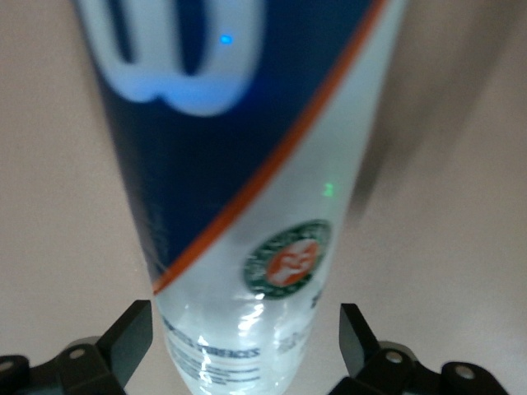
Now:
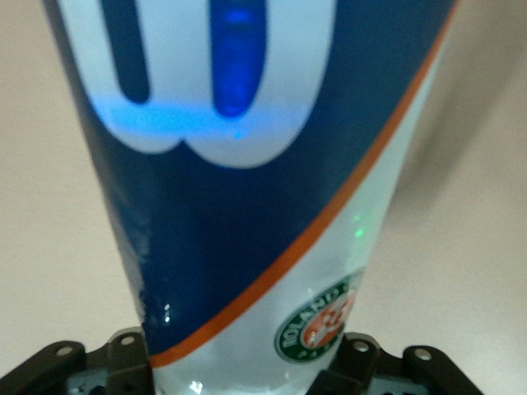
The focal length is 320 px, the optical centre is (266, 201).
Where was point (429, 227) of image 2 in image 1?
[407, 189]
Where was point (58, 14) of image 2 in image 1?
out of view
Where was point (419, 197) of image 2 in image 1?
[396, 159]
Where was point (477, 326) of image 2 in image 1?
[459, 287]
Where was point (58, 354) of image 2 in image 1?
on the gripper
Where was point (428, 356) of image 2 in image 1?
on the gripper
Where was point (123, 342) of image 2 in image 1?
on the gripper
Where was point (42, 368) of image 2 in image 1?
on the gripper
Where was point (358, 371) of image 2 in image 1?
on the gripper
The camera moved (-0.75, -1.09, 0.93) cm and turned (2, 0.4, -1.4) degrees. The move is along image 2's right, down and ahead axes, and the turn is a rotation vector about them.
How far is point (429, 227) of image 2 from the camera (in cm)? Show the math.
Match in image 1: (407, 189)
Lens distortion: small
Without the rotation = (407, 189) rotated by (-2, -0.4, 1.4) degrees = (404, 204)
Disparity in x = 404 - 429 = -25 px
Pixels from centre = 404 - 266 = 138 px
Depth = (focal length × move right - pixels from centre × move ahead) / disparity = (320 × (-0.75) - 138 × 0.93) / (-25) = (-240 - 128.34) / (-25) = -368.34 / (-25) = 14.7 cm
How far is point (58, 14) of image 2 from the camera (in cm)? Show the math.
Match in image 1: out of view, so can't triangulate
Depth ≈ 9.4 cm
